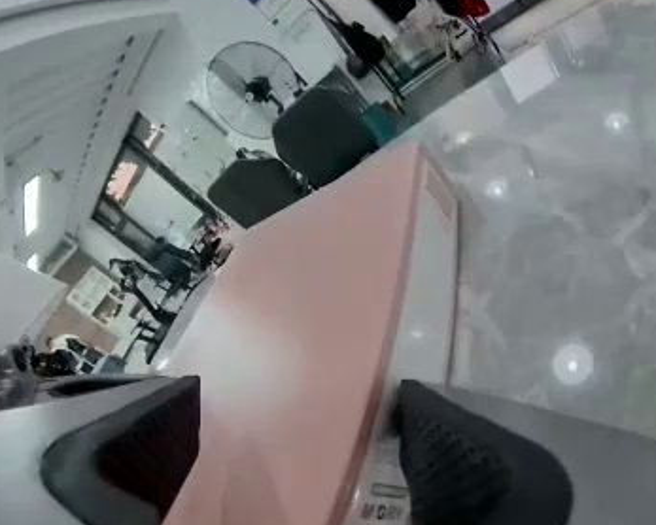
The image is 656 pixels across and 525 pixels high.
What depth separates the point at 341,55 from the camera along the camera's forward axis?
7.772 feet

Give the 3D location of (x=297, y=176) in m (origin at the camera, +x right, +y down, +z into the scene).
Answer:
(-0.168, -0.490, 1.569)

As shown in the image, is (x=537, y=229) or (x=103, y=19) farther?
(x=103, y=19)

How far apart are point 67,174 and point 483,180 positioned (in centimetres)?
515.3

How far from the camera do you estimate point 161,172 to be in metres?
3.87

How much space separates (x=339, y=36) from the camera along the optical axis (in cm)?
220.9

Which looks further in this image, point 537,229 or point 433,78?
point 433,78

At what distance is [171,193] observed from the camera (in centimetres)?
412.8

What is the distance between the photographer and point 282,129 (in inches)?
45.37

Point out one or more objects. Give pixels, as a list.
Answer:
- small white label (382, 512)

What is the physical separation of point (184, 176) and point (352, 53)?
2343mm

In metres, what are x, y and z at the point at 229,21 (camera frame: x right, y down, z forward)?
(-0.925, -2.385, 2.158)

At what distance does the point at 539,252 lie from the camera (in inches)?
5.64

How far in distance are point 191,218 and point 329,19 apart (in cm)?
363.0

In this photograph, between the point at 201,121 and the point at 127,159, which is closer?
the point at 201,121

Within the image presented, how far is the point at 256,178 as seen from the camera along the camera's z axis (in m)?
1.33

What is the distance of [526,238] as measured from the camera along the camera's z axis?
15.4 cm

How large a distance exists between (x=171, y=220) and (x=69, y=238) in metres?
2.05
